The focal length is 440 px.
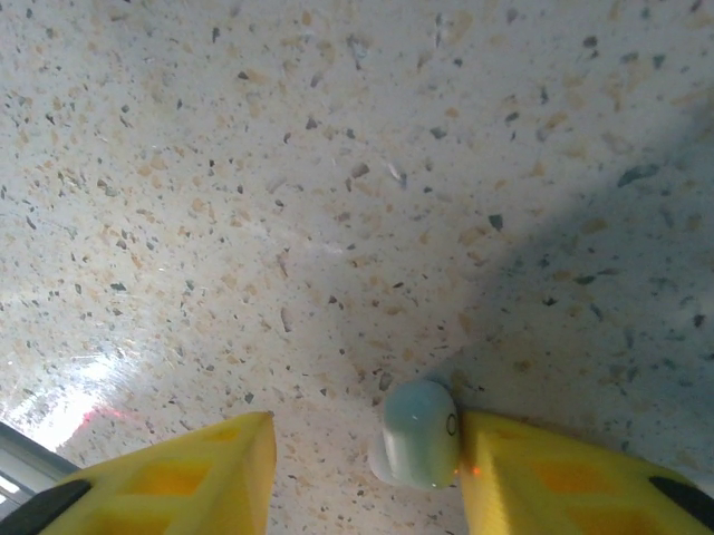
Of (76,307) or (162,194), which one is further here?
(76,307)

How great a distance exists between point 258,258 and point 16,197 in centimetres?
8.2

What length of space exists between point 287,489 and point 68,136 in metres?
0.11

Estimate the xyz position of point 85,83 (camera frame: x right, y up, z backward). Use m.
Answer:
(-0.062, 0.043, -0.098)

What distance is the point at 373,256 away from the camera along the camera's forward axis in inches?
3.38

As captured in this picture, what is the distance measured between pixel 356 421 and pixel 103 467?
55mm

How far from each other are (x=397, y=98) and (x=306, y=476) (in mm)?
100

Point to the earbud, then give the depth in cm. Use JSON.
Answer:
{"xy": [418, 433], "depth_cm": 8.3}

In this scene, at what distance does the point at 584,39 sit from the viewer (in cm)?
6.0

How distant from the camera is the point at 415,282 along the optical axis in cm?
8.5

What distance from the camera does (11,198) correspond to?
0.410 feet

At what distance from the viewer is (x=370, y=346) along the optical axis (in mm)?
94

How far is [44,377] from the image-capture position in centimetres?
15.7

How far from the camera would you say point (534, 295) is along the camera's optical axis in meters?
0.08

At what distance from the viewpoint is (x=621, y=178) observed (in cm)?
6.5

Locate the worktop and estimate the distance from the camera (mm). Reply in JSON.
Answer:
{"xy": [335, 167], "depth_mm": 82}

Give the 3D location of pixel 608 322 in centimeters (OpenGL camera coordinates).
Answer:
(4.2, -0.9, -7.3)

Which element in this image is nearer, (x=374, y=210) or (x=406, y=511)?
(x=374, y=210)

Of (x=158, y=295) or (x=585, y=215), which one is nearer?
(x=585, y=215)
